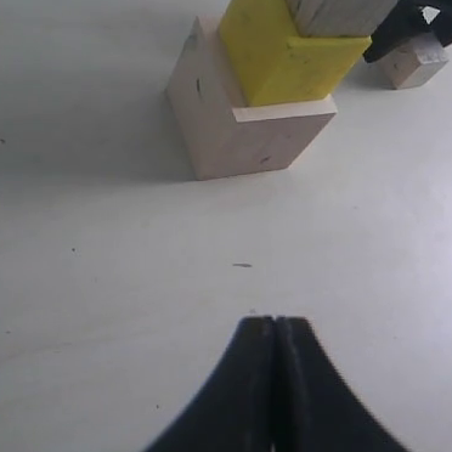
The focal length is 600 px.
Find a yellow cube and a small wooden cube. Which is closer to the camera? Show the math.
Yellow cube: at (282, 66), depth ≈ 34.5 cm
Small wooden cube: at (417, 60), depth ≈ 52.6 cm
Depths: 34.5 < 52.6
Answer: yellow cube
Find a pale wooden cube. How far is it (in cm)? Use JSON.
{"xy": [233, 137], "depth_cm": 38.3}
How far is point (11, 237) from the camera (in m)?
0.357
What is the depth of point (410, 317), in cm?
45.0
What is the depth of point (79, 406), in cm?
33.1
